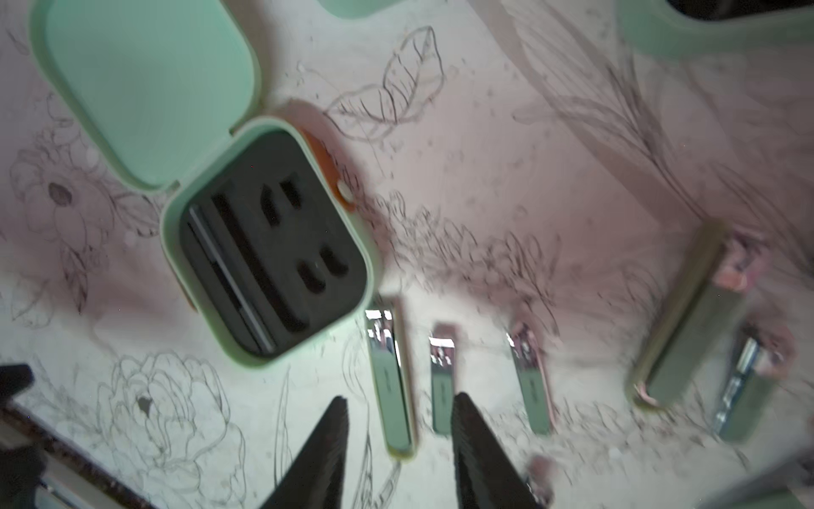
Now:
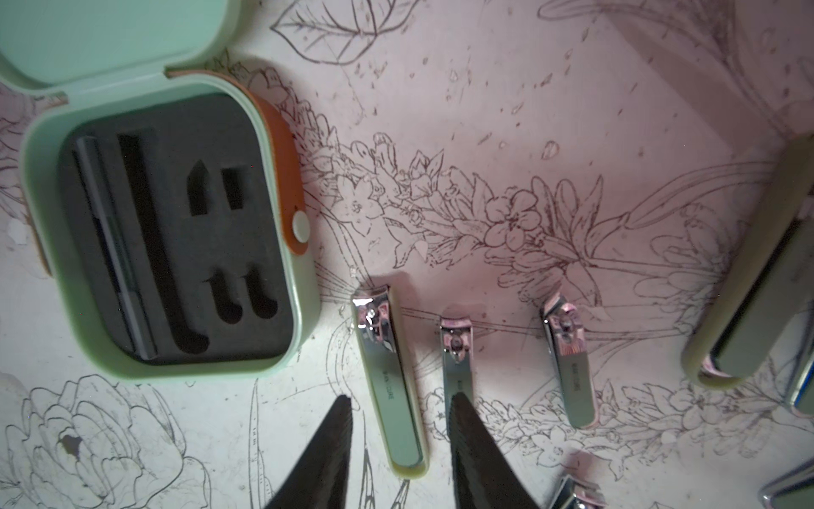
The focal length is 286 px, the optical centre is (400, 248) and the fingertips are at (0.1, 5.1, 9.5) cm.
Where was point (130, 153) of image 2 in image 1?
[221, 206]
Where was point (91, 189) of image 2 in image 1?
[206, 241]
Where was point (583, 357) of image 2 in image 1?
[542, 376]
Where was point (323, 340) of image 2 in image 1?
[341, 342]
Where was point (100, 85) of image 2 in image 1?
[195, 163]
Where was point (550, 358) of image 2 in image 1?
[517, 374]
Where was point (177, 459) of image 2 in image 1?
[221, 425]
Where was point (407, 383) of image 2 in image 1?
[403, 382]
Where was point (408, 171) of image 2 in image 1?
[413, 220]
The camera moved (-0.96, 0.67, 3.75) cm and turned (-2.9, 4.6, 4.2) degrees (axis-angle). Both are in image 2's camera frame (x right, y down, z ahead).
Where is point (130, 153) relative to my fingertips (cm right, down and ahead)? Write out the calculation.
Same point in image 1: (221, 206)
Lens distortion: small
With the camera's turn undone = (221, 206) rotated by (2.9, -4.6, -4.2) degrees = (182, 203)
Shift in x = 182 - 130 = 52 px
Pixels from centre = 182 - 400 = -218 px
Depth = (focal length × move right - pixels from centre × move ahead) / shift = (286 × (-0.96) - (-218) × 3.75) / 52 = (-274.56 - (-817.5)) / 52 = 542.94 / 52 = 10.4 cm
Right of the camera ≈ -9.8 cm
Down from the camera ≈ -3.2 cm
Offset = (right, down, depth) - fingertips = (-9.8, -3.2, 10.4) - (0.1, 5.1, 9.5) = (-9.9, -8.3, 0.9) cm
Between the fingers? no
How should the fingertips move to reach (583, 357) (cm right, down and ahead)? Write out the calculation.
Same point in image 1: (542, 376)
Lens distortion: small
With the camera's turn undone = (542, 376) rotated by (2.9, -4.6, -4.2) degrees = (520, 346)
Shift in x = 520 - 583 = -63 px
Pixels from centre = 520 - 400 = 120 px
Depth = (focal length × move right - pixels from centre × move ahead) / shift = (286 × (-0.96) - 120 × 3.75) / (-63) = (-274.56 - 450) / (-63) = -724.56 / (-63) = 11.5 cm
Right of the camera ≈ 7.4 cm
Down from the camera ≈ 4.1 cm
Offset = (right, down, depth) - fingertips = (7.4, 4.1, 11.5) - (0.1, 5.1, 9.5) = (7.3, -1.0, 2.0) cm
Between the fingers? no
